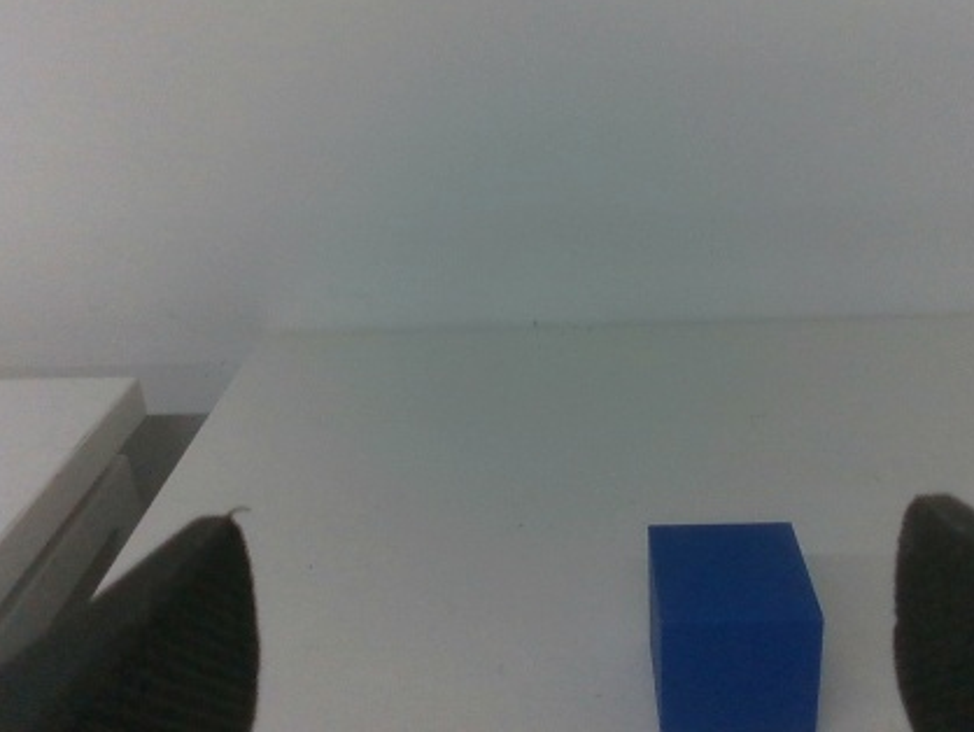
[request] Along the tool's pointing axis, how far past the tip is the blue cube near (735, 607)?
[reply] 16.7 centimeters
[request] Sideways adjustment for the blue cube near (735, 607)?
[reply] 5.5 centimeters right
